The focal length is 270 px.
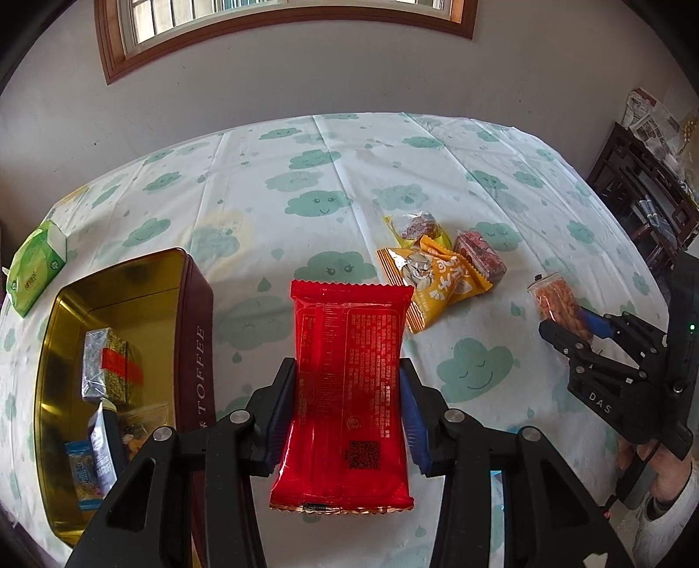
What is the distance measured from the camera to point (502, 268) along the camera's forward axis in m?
0.187

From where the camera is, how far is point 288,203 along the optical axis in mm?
266

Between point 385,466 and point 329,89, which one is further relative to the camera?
point 329,89

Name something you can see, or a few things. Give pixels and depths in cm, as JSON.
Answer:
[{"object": "open toffee tin", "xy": [195, 350], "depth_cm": 15.0}, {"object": "red packet", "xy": [347, 393], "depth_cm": 10.6}]

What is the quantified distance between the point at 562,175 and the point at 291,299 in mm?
558

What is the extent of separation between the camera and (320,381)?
108 millimetres

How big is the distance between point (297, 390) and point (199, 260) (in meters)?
0.184

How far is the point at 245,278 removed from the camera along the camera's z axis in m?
0.216

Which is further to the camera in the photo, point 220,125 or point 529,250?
point 220,125

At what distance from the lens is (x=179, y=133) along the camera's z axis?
2.688 ft

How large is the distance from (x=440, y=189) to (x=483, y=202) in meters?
0.056

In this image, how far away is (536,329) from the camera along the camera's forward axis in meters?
0.194

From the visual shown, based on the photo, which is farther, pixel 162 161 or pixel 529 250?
pixel 162 161

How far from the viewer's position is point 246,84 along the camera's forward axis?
2.455 feet

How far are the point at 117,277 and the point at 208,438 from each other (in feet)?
0.645

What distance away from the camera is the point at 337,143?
1.131 feet

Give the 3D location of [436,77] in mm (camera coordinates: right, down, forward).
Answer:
(386, -952, 834)

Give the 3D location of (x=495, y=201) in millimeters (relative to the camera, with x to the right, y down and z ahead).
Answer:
(186, -120, 287)
